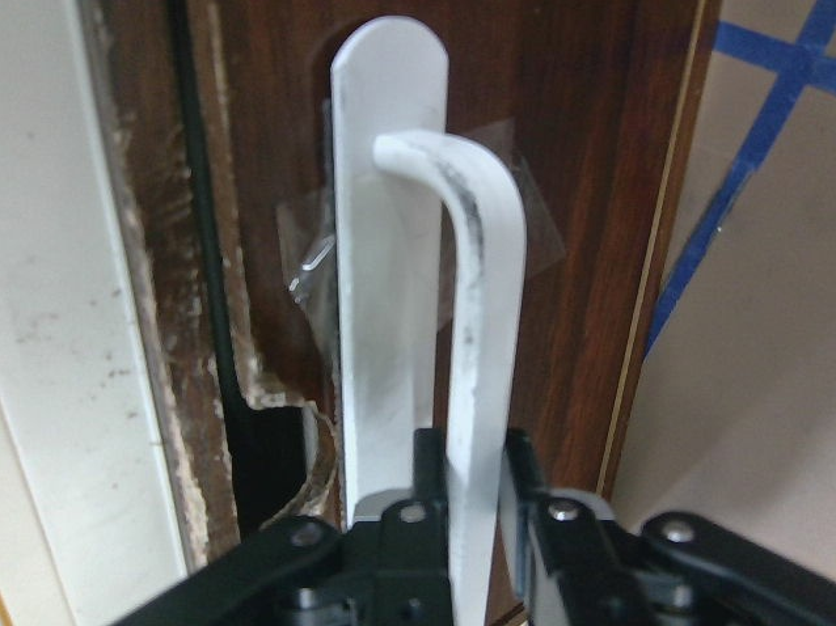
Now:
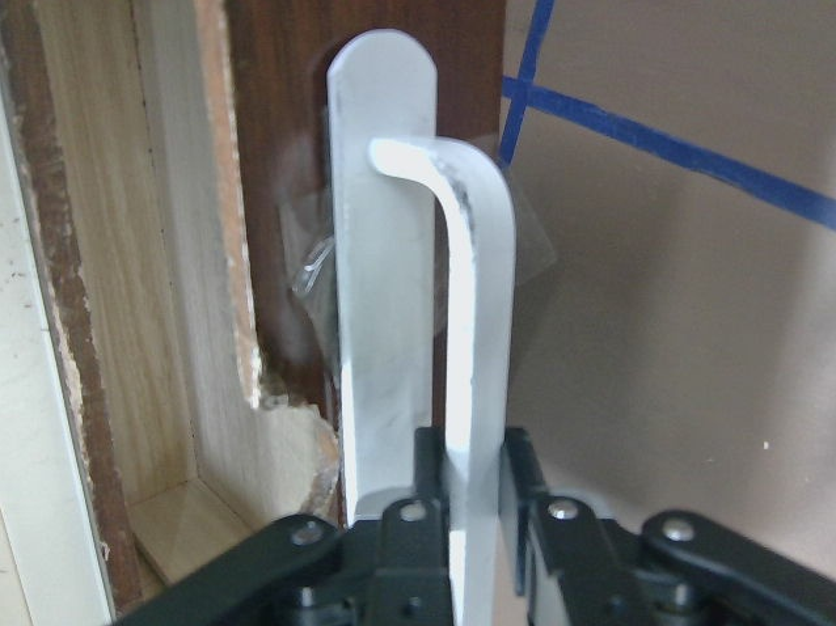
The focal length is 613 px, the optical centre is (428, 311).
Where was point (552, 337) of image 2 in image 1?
[791, 401]
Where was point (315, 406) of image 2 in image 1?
moved
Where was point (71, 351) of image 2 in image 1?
[194, 476]
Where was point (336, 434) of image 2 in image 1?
moved
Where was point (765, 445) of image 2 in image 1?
out of view
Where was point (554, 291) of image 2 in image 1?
[808, 344]
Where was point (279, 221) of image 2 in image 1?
moved
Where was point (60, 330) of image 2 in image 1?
[180, 449]
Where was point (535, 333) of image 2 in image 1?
[762, 391]
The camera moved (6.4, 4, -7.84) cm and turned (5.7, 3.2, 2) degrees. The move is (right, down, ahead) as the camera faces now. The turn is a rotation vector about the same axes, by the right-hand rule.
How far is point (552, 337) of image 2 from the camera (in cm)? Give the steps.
In image 1: (791, 401)
Lens distortion: small
With the camera's turn undone = (791, 401) rotated by (-5.7, -3.2, -2) degrees = (756, 449)
Disparity in x = 756 − 552 = 204 px
Pixels from centre = 756 − 428 = 328 px
Depth = (focal length × move right − pixels from centre × move ahead) ÷ disparity = (613 × 6.4 − 328 × (-7.84)) ÷ 204 = (3923.2 − (-2571.52)) ÷ 204 = 6494.72 ÷ 204 = 31.8 cm
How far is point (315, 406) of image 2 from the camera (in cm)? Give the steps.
In image 1: it moved, so can't triangulate
Depth by eye ≈ 14.5 cm
